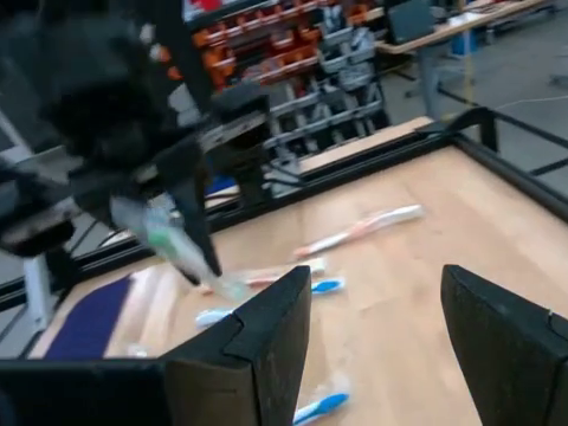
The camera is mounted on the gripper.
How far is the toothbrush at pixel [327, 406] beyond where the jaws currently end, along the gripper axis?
Estimated 15.3 cm.
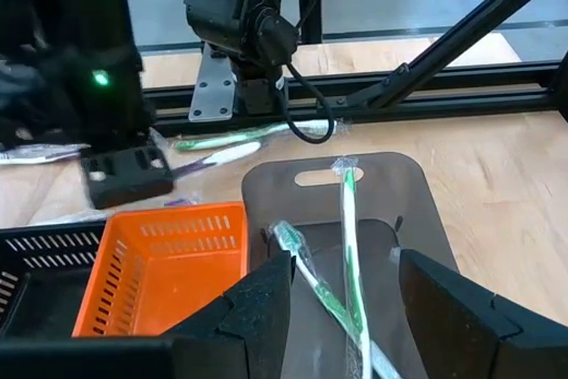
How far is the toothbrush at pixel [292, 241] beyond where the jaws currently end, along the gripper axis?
Estimated 17.7 cm.
